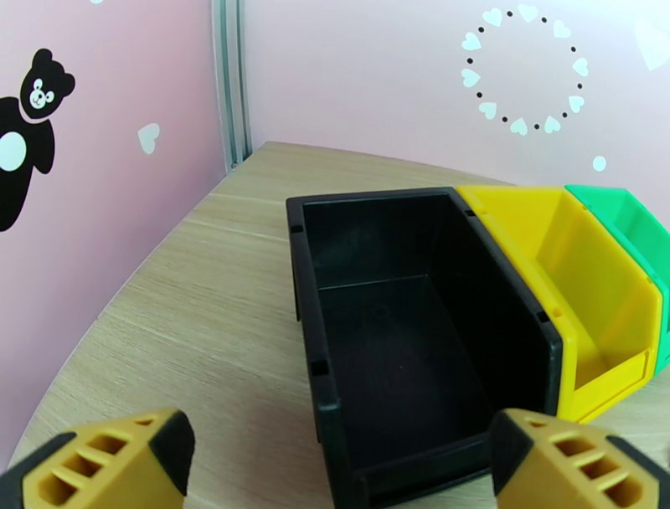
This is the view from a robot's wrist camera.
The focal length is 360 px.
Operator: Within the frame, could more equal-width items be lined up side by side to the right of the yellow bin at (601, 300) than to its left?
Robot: no
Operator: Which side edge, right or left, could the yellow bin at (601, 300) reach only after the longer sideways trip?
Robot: left
